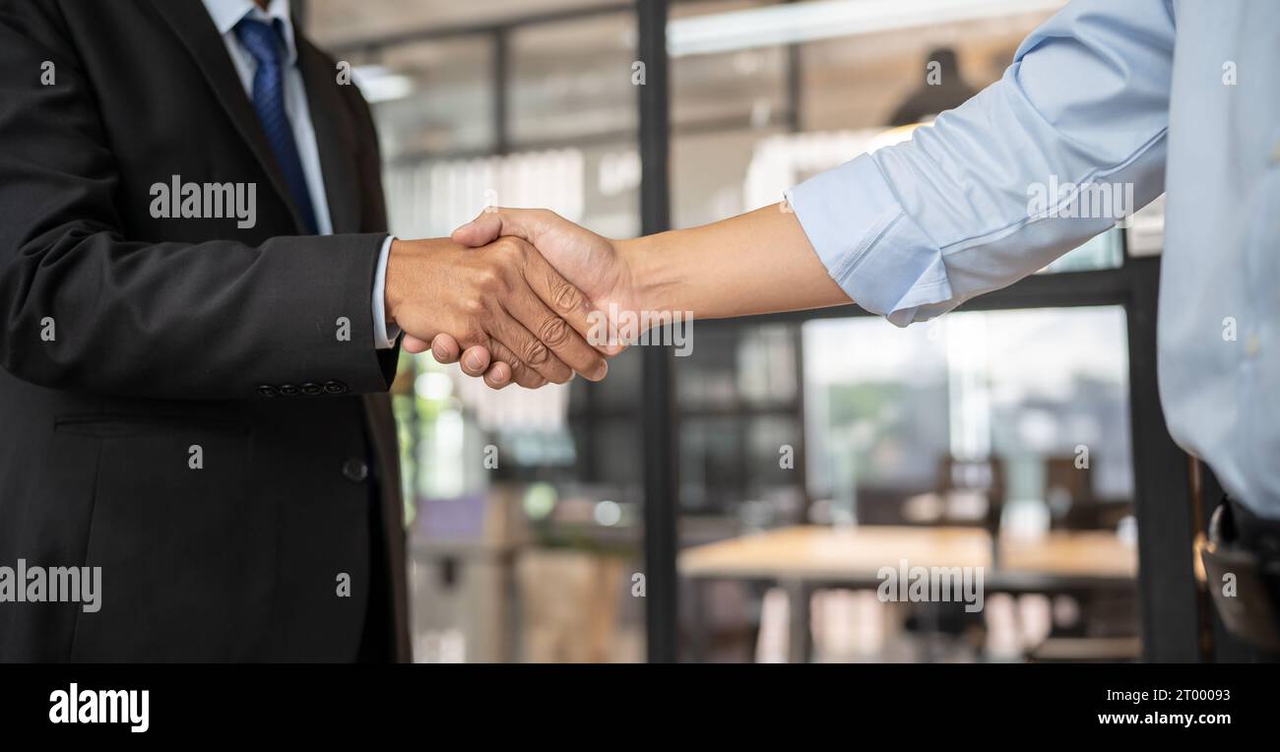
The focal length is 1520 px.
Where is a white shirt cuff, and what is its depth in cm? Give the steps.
Pixel: (380, 302)
Endpoints: (383, 349), (387, 235)
Size in pixels = √((387 - 383)² + (349 - 235)²) = 114 px
Actual size ≈ 8.7 cm
Distance from the camera = focal length · actual size / size in pixels = 1520 · 8.7 / 114 = 116.0 cm
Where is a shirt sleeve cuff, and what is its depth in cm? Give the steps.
Pixel: (871, 243)
Endpoints: (814, 175), (933, 315)
Size in pixels = √((933 - 814)² + (315 - 175)²) = 184 px
Actual size ≈ 13.7 cm
Distance from the camera = focal length · actual size / size in pixels = 1520 · 13.7 / 184 = 113.2 cm
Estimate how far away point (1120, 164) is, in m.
1.081
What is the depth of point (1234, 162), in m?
0.885
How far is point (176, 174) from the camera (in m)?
1.210
